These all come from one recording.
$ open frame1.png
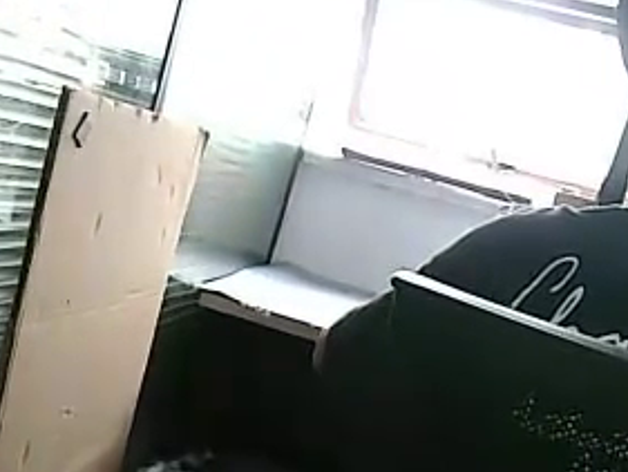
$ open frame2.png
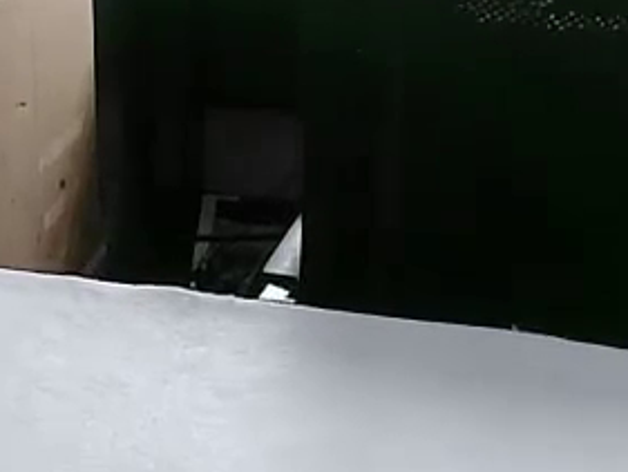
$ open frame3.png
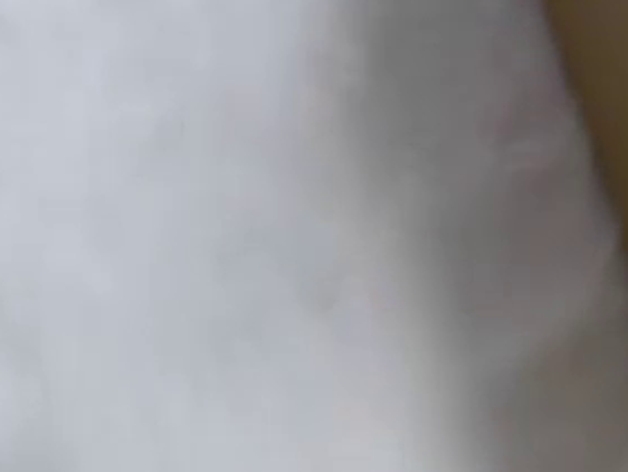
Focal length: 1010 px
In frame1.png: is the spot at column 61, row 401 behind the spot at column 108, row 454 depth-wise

No

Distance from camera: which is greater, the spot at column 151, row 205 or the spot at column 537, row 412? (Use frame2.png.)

The spot at column 151, row 205

